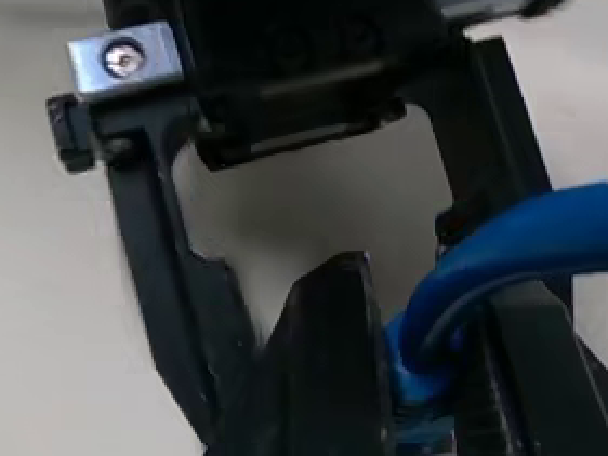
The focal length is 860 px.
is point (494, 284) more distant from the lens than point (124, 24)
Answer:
no
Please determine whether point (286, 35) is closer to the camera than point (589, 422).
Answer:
no
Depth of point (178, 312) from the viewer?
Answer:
12.3 cm
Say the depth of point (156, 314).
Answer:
12.4 cm
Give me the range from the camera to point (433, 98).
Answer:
13.9 cm
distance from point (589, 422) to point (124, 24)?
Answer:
9.0 cm
